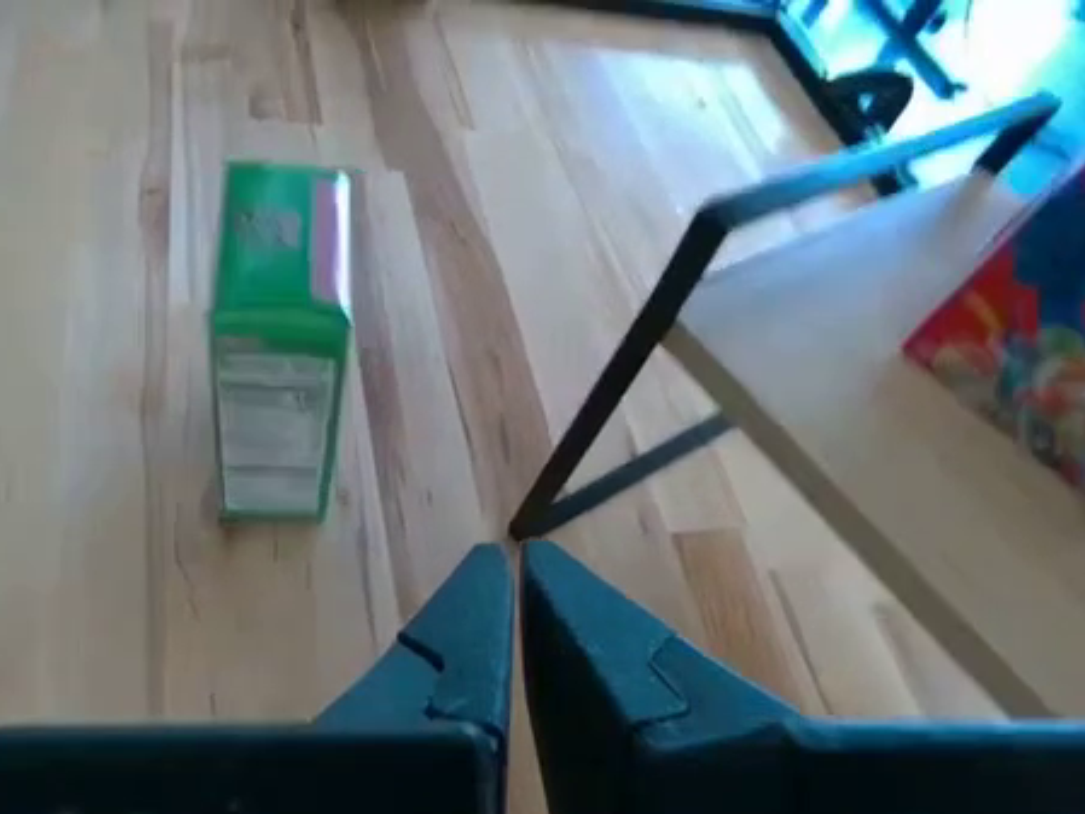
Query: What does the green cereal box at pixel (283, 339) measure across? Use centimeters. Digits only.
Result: 4
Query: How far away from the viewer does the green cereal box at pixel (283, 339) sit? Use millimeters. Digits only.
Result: 229
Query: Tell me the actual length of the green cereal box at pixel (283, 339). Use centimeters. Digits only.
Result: 14
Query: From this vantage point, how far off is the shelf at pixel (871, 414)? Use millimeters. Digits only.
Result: 221
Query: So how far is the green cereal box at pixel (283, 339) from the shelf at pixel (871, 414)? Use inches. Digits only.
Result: 7
